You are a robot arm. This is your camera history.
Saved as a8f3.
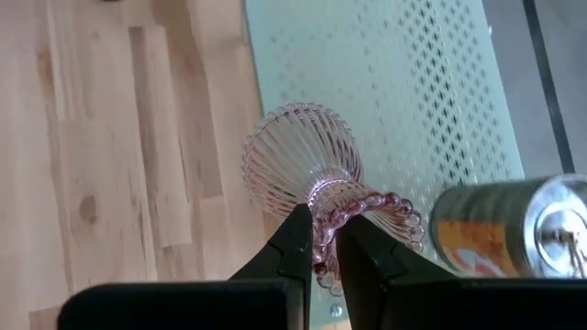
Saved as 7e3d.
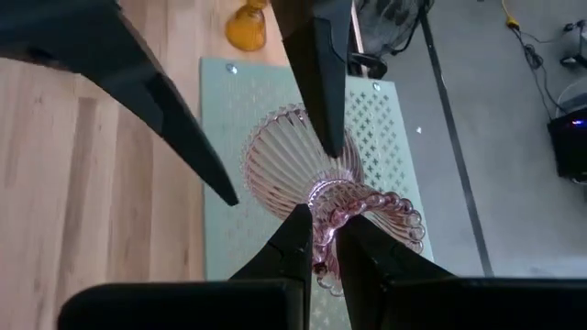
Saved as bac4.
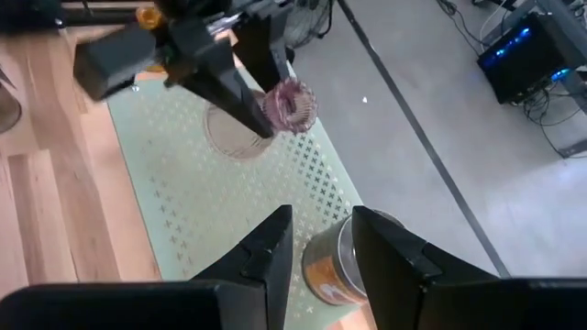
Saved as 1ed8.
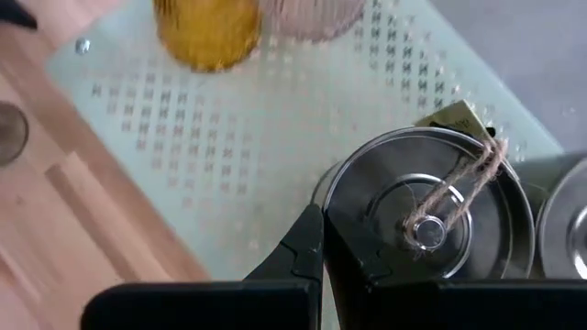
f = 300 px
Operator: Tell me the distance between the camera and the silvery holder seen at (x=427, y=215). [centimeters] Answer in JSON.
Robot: {"result_cm": 11.2}
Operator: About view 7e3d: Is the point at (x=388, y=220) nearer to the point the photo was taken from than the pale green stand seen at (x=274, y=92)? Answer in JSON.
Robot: {"result": true}
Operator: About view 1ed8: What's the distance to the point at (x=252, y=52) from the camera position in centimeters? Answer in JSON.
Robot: {"result_cm": 19.5}
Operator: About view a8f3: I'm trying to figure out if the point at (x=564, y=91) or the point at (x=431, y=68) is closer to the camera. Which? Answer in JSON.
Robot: {"result": "point at (x=431, y=68)"}
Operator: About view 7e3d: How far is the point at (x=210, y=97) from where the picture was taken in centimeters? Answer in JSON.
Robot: {"result_cm": 27.3}
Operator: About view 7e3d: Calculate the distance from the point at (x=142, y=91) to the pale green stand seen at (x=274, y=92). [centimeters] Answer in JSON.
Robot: {"result_cm": 21.9}
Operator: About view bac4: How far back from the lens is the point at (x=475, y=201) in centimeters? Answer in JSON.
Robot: {"result_cm": 182.2}
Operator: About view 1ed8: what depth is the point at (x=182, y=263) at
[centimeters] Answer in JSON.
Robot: {"result_cm": 33.0}
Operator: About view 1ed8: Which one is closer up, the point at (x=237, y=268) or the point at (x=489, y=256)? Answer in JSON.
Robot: {"result": "point at (x=489, y=256)"}
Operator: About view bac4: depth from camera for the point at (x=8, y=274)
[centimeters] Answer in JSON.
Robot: {"result_cm": 34.1}
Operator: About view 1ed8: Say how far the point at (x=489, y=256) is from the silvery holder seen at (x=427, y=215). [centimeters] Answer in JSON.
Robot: {"result_cm": 3.4}
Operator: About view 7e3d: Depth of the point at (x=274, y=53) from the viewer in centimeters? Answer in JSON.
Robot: {"result_cm": 50.0}
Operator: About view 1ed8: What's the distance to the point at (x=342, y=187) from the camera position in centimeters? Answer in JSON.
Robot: {"result_cm": 11.4}
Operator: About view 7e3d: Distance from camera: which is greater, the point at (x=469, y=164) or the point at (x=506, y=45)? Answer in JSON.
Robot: {"result": "point at (x=506, y=45)"}
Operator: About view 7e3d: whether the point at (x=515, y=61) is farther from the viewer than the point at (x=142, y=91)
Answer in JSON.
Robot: {"result": true}
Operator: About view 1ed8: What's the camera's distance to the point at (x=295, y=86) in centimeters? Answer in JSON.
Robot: {"result_cm": 19.4}
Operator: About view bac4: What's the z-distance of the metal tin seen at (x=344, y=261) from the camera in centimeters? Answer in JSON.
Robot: {"result_cm": 23.1}
